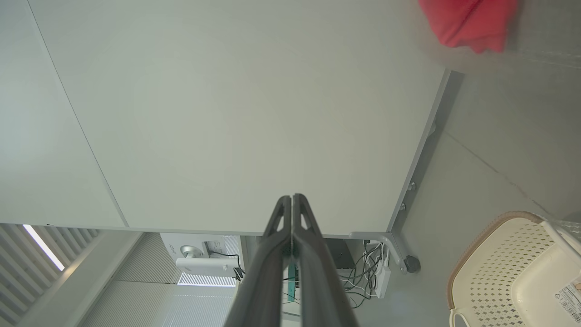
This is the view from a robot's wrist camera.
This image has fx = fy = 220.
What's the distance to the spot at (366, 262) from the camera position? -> Somewhere near 140.9 cm.
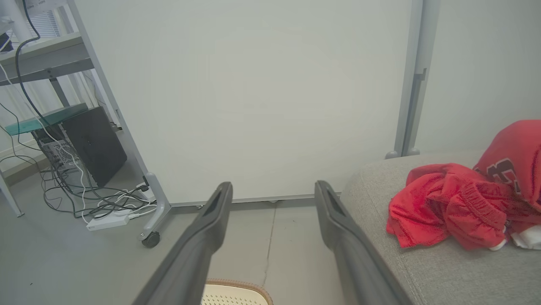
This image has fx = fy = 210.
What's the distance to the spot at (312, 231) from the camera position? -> Somewhere near 79.2 cm.
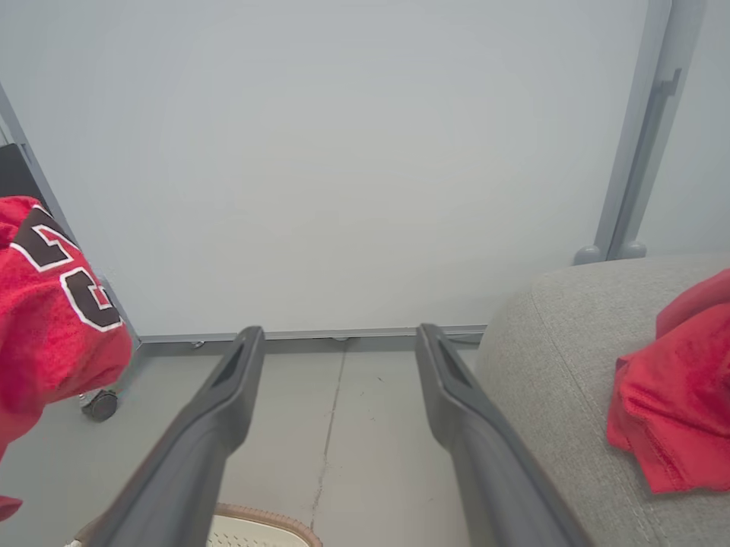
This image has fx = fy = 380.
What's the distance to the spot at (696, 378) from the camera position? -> Somewhere near 21.5 cm.
